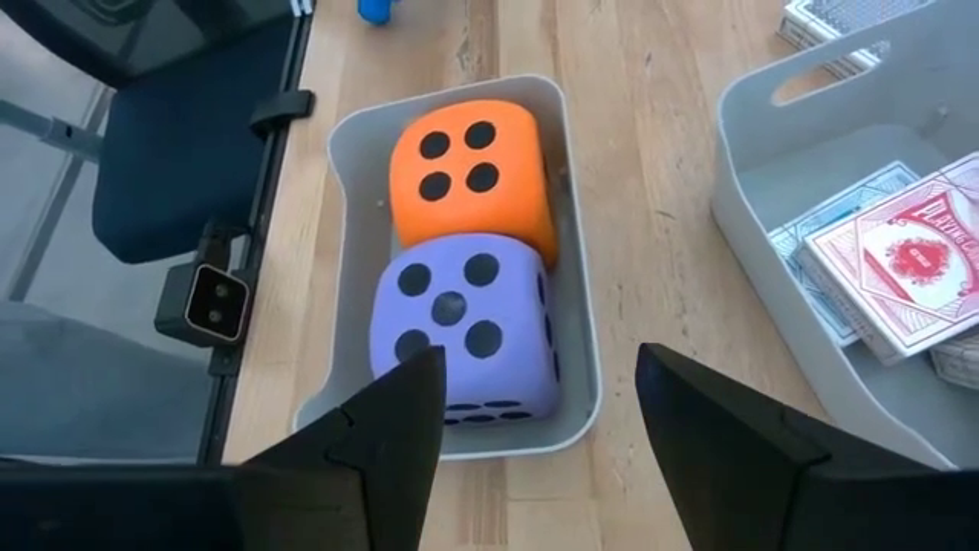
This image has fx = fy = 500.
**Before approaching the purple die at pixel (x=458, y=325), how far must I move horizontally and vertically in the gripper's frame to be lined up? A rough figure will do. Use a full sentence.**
It's 3 centimetres left and 4 centimetres down in the gripper's frame.

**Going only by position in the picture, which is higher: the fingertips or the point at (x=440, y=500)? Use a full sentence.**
In the picture, the fingertips appear higher than the point at (x=440, y=500).

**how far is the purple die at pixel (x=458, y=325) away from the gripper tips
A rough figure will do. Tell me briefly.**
The purple die at pixel (x=458, y=325) is 11 centimetres away.

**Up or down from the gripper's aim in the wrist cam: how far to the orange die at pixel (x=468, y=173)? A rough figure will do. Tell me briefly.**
Just 2 centimetres up.

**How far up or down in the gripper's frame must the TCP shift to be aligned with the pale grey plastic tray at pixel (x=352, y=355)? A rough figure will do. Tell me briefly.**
Shift 8 centimetres down.

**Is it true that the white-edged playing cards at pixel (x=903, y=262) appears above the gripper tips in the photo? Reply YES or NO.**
YES.

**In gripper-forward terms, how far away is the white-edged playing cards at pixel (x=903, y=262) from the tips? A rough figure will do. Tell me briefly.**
11 centimetres or so.

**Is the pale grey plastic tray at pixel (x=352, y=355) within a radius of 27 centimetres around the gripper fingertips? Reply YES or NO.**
YES

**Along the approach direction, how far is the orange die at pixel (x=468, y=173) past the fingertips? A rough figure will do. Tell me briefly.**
Still 15 centimetres.

